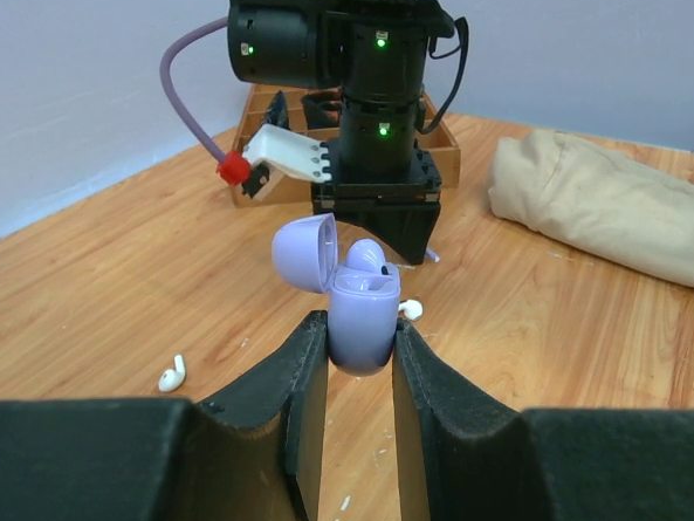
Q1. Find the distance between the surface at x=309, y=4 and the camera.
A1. 26.6 centimetres

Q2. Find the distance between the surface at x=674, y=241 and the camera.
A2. 38.1 centimetres

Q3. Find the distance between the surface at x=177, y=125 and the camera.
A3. 69.4 centimetres

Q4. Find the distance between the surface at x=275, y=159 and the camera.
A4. 33.4 centimetres

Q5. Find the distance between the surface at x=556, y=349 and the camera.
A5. 33.0 centimetres

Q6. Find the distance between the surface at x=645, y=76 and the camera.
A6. 61.6 centimetres

